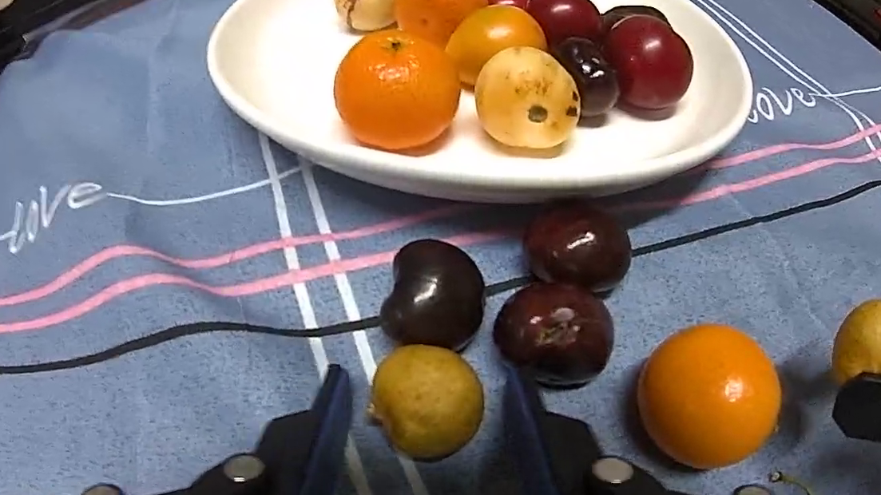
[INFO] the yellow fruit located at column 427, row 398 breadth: 0.025 m.
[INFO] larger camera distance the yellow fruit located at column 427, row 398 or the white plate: The white plate.
